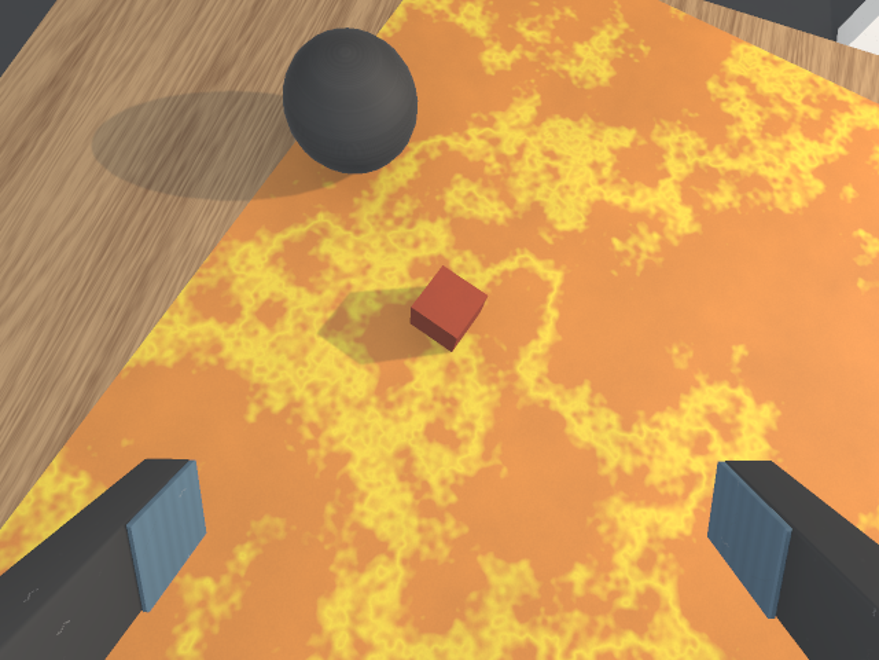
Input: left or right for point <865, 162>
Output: right
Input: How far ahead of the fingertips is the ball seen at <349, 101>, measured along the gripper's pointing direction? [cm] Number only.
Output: 12.6
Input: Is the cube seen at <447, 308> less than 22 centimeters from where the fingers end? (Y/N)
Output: Y.
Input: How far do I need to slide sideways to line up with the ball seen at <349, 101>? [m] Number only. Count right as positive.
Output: -0.040
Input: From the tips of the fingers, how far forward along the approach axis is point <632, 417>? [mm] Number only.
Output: 121
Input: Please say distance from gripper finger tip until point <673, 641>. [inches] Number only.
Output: 6.3
